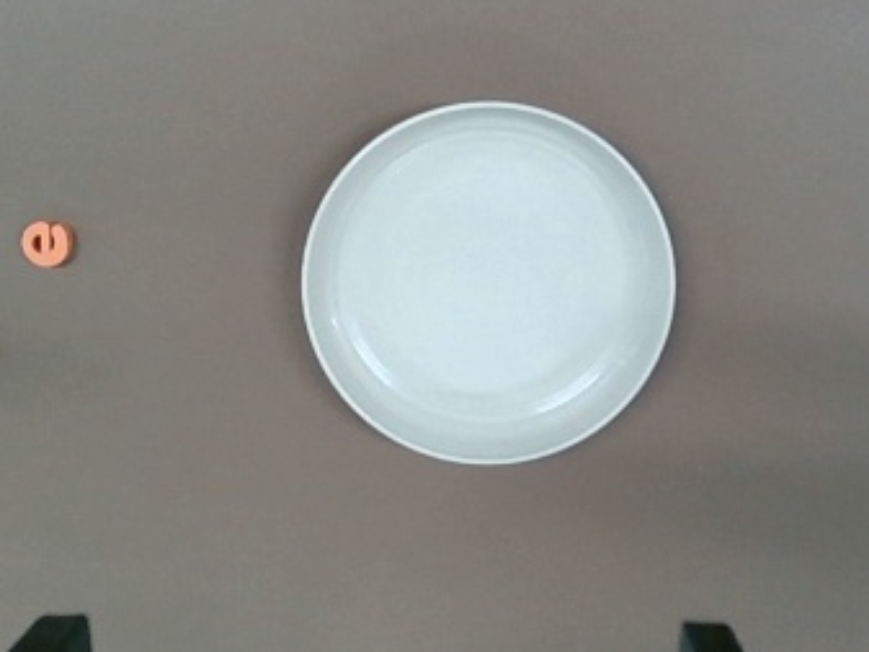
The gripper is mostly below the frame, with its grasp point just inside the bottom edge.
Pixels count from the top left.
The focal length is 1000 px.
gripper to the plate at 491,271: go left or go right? Right
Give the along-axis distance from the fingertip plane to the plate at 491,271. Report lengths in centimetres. About 39.0 cm
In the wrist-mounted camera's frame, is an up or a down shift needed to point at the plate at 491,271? Up
